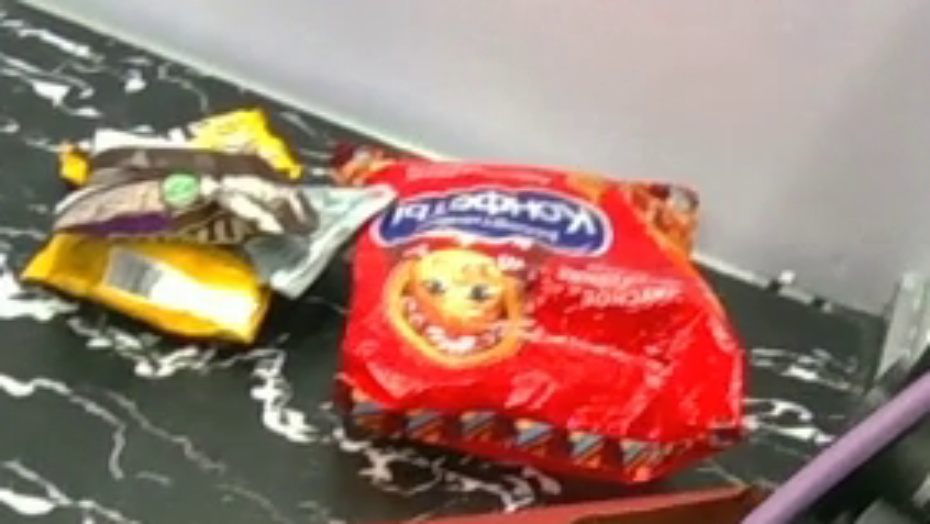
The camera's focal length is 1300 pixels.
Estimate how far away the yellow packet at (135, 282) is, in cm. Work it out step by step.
Physical span ≈ 11.7 cm
Opposite edges: (28, 267), (266, 301)
Apparent span = √((266 - 28)² + (301 - 267)²) = 240 px
Distance from the camera = focal length × physical span / apparent span = 1300 × 11.7 / 240 = 63.4 cm
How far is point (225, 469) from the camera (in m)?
0.601
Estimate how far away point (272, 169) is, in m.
0.697
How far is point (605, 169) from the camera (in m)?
0.830
